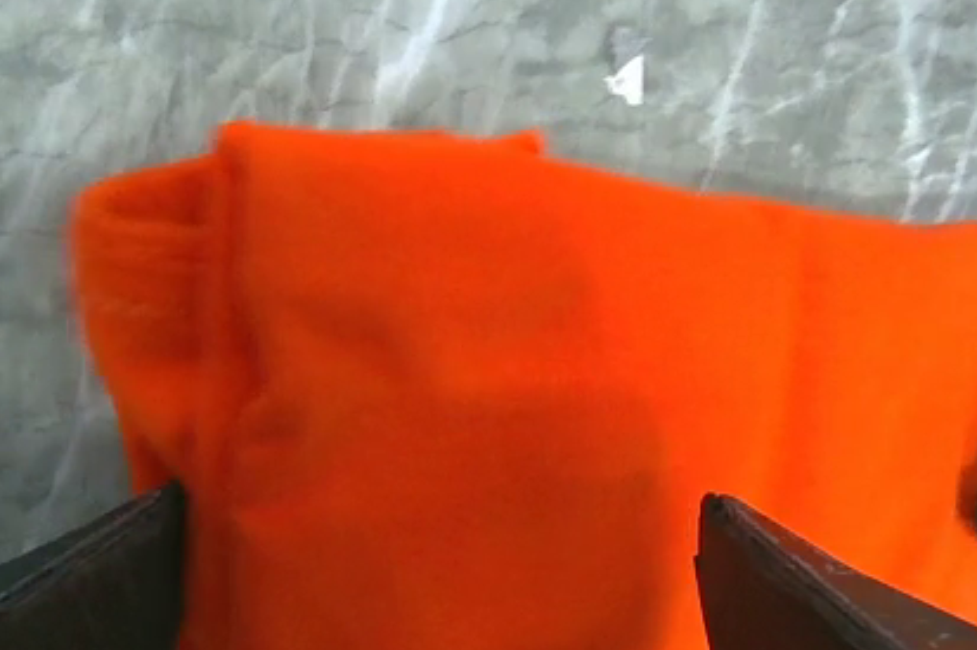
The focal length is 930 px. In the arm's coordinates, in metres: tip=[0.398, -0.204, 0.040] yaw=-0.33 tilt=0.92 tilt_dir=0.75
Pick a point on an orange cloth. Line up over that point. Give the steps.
Orange cloth: at (448, 377)
Going straight down, the gripper lands at: (439, 509)
Error right in the picture ≈ 0.001 m
Error up in the picture ≈ 0.022 m
Picture right, in the arm's axes = (cos(yaw), sin(yaw)) = (cos(-0.33), sin(-0.33)) = (0.946, -0.324)
Picture up, in the arm's axes = (-sin(yaw), cos(yaw)) = (0.324, 0.946)
Move = error right × picture right + error up × picture up = 0.001 × (0.946, -0.324) + 0.022 × (0.324, 0.946) = (0.008, 0.020) m
New position = tip + move = (0.398, -0.204) + (0.008, 0.020) = (0.406, -0.184) m
Distance to move = √(0.008² + 0.020²) = 0.022 m
Lined up already (within 0.02 m)? 0.022 ≥ 0.02, so no
